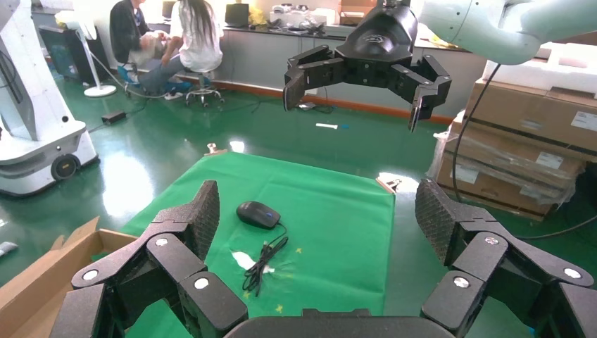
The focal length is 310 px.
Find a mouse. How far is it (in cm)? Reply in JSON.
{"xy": [258, 214], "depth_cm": 68.5}
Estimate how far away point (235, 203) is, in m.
0.759
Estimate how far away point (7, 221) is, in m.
1.703
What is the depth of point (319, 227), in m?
0.701
